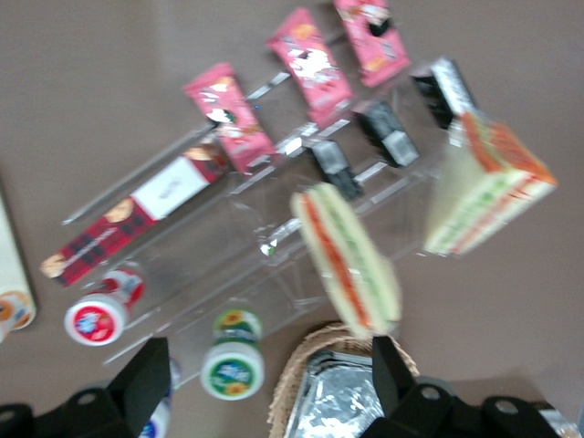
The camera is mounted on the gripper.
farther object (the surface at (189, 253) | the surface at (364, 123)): surface at (189, 253)
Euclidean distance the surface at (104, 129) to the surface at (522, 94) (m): 0.586
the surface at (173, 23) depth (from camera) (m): 0.442
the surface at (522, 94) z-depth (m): 0.498
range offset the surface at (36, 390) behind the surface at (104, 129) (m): 0.107
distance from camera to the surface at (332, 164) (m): 0.365
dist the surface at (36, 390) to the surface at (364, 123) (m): 0.666
